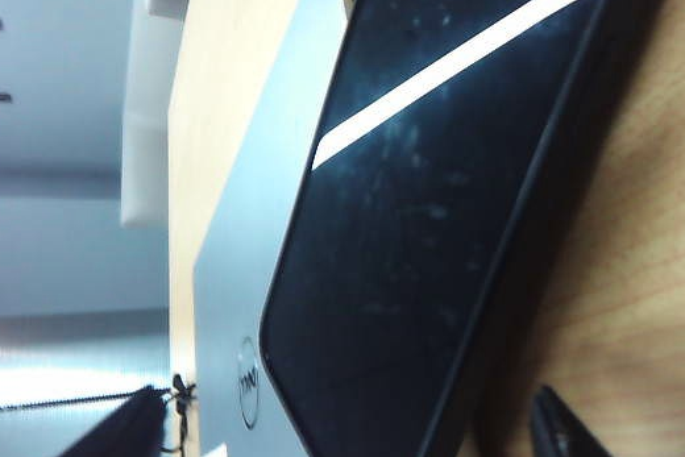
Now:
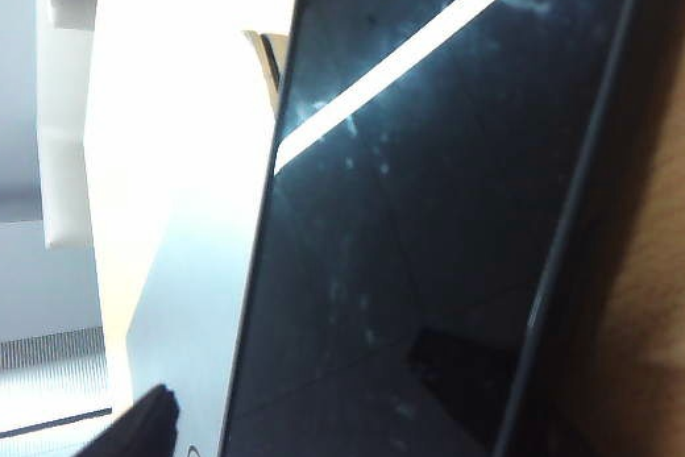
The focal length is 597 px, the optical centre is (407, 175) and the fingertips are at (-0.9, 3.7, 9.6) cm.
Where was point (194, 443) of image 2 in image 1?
[245, 332]
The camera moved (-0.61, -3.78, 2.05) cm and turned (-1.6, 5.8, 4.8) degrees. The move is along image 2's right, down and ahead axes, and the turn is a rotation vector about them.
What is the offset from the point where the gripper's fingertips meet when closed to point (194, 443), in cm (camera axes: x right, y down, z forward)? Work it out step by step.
Match in image 1: (245, 332)
Lens distortion: small
Without the rotation = (245, 332) rotated by (1.6, -5.8, -4.8) degrees = (193, 335)
Shift in y = 335 - 443 = -108 px
Pixels from centre = 335 - 175 = 160 px
Depth = (focal length * move down - pixels from centre * move ahead) / shift = (597 * (-3.78) - 160 * 2.05) / (-108) = (-2256.66 - 328) / (-108) = -2584.66 / (-108) = 23.9 cm
Right of the camera = (x - centre x) * depth / focal length = (194 - 407) * 23.9 / 597 = -8.5 cm
Down from the camera = (y - centre y) * depth / focal length = (443 - 175) * 23.9 / 597 = 10.7 cm
Offset = (right, down, depth) - fingertips = (-8.5, 10.7, 23.9) - (-0.9, 3.7, 9.6) = (-7.6, 7.0, 14.3) cm
Would closing now pinch that exact spot? no
